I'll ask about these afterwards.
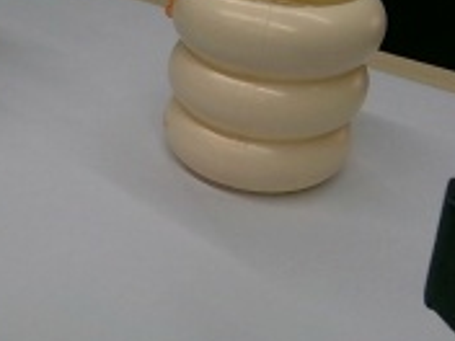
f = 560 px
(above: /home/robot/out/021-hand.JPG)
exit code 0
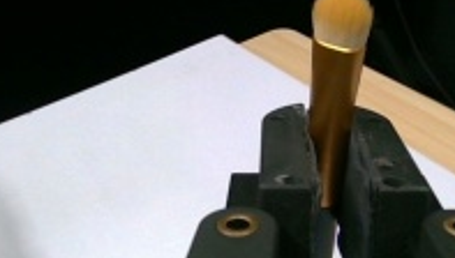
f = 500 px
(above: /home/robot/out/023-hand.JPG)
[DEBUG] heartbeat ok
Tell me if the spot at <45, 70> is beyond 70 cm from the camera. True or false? true
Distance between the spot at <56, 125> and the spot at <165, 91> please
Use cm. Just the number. 11.7
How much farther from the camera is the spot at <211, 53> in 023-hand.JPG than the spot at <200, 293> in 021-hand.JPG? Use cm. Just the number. 37.0
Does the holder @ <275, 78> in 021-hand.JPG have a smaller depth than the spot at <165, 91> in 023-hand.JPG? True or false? true
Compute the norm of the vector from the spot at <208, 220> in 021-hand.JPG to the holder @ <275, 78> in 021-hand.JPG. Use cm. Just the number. 7.5
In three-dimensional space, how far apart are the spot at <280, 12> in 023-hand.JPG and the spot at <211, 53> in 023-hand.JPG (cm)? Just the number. 68.4
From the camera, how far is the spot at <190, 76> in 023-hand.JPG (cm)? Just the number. 57.6
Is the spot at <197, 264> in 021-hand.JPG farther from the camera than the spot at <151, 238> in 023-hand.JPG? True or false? false
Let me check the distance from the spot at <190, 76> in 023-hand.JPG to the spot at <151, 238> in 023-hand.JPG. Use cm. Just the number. 23.0
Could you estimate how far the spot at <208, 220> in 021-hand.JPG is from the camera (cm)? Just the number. 28.1
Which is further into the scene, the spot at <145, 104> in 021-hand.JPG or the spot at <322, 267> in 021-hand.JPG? spot at <145, 104> in 021-hand.JPG
